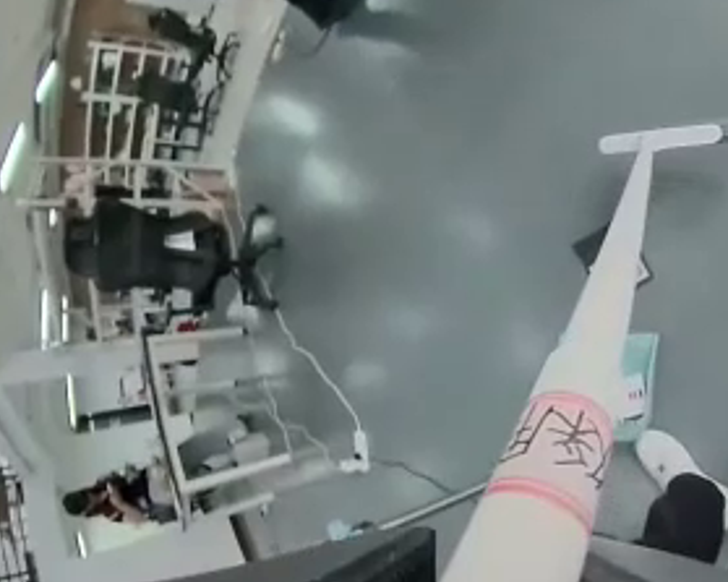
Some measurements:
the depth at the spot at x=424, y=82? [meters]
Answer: 1.39 m
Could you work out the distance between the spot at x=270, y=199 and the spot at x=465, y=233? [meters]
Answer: 1.76 m
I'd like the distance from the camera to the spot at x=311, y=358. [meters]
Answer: 2.15 m
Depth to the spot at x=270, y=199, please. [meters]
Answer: 2.65 m
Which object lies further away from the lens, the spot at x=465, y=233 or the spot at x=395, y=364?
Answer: The spot at x=395, y=364
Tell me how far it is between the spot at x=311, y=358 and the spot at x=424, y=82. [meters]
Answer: 1.45 m
